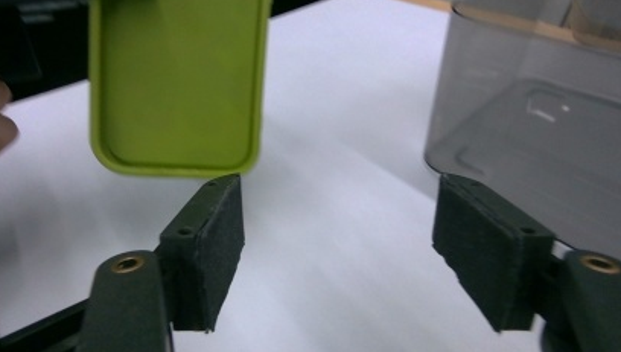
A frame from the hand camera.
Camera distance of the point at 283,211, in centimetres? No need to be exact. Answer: 21
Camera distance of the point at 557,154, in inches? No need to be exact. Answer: 6
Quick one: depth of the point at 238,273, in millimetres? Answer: 178
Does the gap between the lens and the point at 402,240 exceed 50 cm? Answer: No
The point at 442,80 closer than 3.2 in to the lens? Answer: No
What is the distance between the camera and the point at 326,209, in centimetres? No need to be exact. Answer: 21
